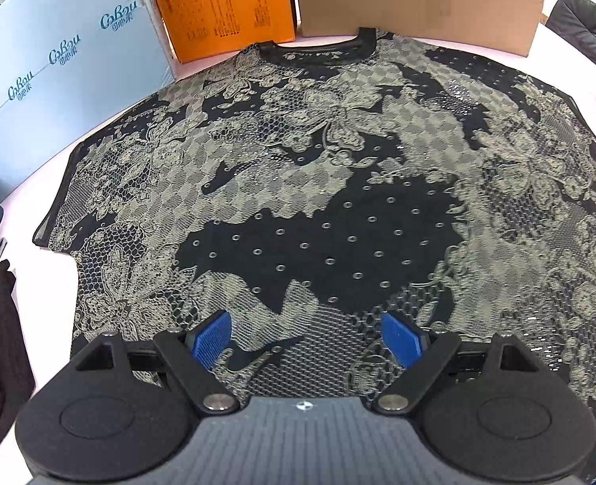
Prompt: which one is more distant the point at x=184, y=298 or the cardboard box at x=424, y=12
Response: the cardboard box at x=424, y=12

